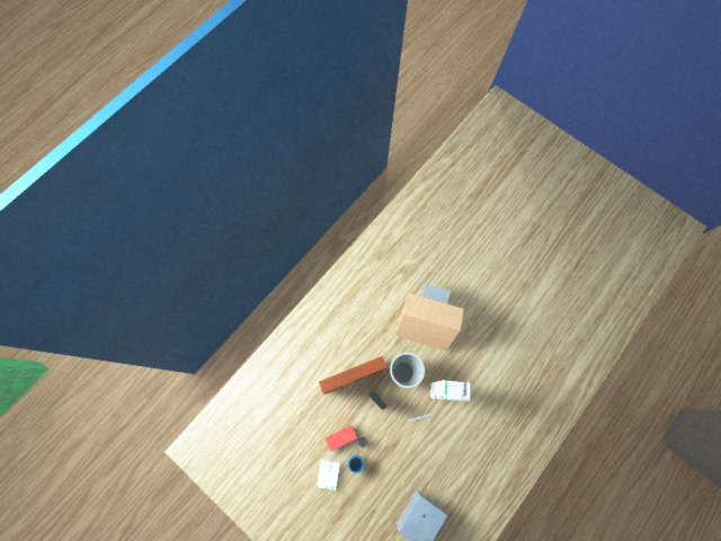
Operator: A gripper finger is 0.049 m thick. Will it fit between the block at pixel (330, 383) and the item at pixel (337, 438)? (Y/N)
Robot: Y
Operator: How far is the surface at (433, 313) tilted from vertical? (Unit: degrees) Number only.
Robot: 73
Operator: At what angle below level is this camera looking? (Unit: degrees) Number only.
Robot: 74
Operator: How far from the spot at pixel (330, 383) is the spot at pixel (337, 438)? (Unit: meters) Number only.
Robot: 0.125
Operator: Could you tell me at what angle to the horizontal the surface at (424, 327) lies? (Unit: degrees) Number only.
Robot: 73
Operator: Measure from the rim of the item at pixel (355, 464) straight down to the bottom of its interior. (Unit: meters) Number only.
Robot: 0.029
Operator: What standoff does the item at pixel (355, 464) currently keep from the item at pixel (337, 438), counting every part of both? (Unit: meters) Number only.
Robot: 0.026
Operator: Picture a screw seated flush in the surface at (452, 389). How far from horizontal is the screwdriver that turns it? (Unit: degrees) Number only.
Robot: 90
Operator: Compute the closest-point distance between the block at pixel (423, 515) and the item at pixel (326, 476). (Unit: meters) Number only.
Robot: 0.133
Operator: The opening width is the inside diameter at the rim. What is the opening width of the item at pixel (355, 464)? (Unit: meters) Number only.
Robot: 0.025
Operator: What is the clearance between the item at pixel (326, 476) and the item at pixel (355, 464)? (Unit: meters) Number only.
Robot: 0.016
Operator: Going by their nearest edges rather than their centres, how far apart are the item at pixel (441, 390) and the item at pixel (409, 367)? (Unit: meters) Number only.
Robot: 0.029
